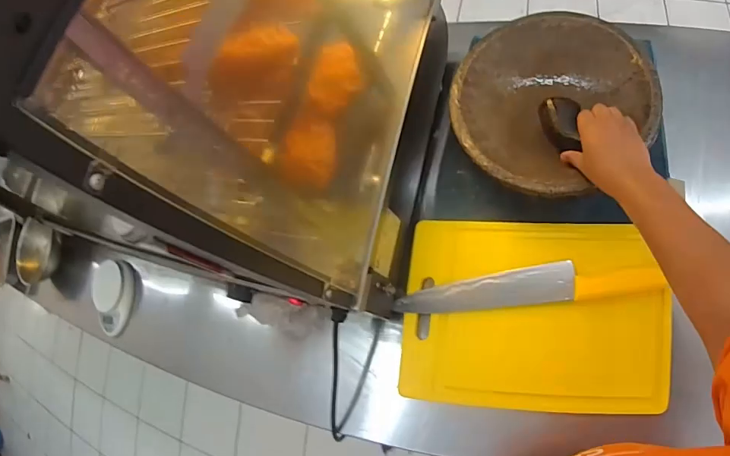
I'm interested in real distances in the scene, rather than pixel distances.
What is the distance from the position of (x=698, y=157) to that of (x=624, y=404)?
36.3 centimetres

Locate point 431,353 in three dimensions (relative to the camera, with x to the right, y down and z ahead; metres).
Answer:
(0.083, 0.167, 0.598)

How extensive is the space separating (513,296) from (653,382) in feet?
0.689

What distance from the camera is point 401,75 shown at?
0.585 m

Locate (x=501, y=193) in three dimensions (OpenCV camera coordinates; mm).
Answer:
(194, -50, 647)

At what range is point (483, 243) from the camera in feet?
1.960

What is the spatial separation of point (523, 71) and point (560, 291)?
1.076 feet

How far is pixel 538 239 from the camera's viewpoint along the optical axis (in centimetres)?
57.4

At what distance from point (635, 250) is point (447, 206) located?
0.907ft

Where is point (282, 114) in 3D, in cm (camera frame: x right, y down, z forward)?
(-7.8, -10.2, 41.5)

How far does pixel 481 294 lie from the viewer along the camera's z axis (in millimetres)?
586

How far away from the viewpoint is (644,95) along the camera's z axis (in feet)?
1.704

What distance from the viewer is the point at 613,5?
156.2 centimetres

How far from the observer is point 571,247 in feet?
1.814

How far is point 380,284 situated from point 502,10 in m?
1.649

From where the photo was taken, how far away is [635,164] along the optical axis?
0.432m

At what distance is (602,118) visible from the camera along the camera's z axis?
473 millimetres
